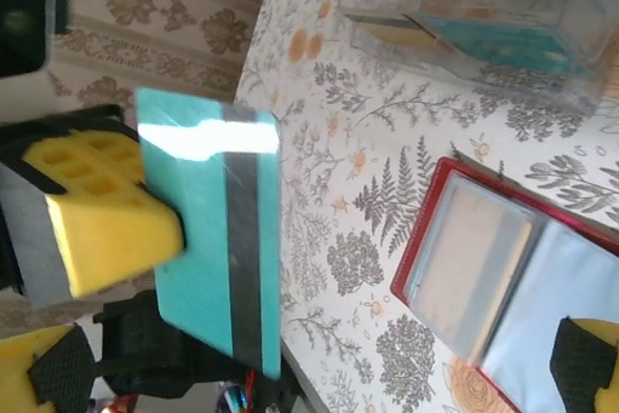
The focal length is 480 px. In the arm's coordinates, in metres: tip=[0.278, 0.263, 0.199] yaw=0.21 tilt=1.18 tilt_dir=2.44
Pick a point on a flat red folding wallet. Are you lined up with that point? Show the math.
Flat red folding wallet: at (588, 304)
Going straight down, the gripper lands: right of the picture
Offset right in the picture ≈ -0.037 m
Offset up in the picture ≈ 0.018 m
Picture right, in the arm's axes = (cos(yaw), sin(yaw)) = (cos(0.21), sin(0.21)) = (0.978, 0.208)
Picture up, in the arm's axes = (-sin(yaw), cos(yaw)) = (-0.208, 0.978)
Move = offset right × picture right + offset up × picture up = -0.037 × (0.978, 0.208) + 0.018 × (-0.208, 0.978) = (-0.040, 0.010) m
Goal = tip + move = (0.278, 0.263) + (-0.040, 0.010) = (0.238, 0.273) m
Length of the move = √((-0.040)² + 0.010²) = 0.041 m
Lined up (within 0.02 m)? 0.041 ≥ 0.02, so no
